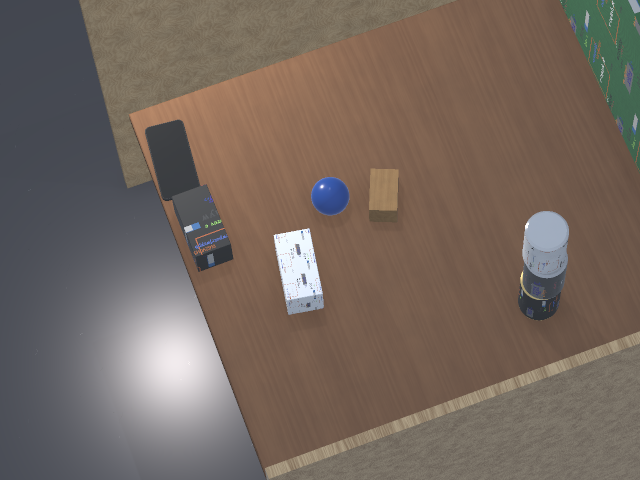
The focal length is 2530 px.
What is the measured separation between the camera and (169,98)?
17.447ft

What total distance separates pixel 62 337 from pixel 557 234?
160.2 centimetres

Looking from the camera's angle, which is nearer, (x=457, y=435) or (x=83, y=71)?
(x=457, y=435)

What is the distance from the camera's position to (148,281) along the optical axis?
18.220 feet

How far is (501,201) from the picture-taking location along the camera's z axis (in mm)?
4632

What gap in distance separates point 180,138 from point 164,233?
3.034ft

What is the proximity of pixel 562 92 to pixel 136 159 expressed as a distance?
118.1cm

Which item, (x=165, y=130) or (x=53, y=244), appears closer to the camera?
(x=165, y=130)

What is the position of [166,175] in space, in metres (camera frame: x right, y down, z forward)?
(-0.283, -0.119, 4.664)

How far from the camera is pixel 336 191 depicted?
4.576 m

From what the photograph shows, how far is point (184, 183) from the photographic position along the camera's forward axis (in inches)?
183.33

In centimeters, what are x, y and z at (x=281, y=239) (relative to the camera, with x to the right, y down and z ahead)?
(-6.9, -0.1, 453.7)

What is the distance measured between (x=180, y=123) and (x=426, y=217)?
1.619ft

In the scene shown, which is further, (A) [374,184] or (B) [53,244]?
(B) [53,244]

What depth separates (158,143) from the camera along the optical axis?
15.384 feet

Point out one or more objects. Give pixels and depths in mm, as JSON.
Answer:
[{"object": "phone", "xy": [172, 158], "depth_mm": 4677}]

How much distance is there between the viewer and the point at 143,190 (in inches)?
221.94

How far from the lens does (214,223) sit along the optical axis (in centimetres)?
455.4
